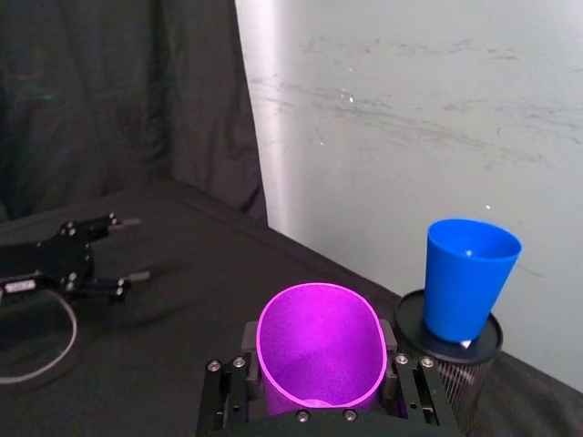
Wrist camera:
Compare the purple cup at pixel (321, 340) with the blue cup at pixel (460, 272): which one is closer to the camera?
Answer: The purple cup.
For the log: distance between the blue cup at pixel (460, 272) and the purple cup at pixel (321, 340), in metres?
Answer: 0.122 metres.
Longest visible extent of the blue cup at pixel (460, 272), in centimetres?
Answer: 9.5 centimetres.
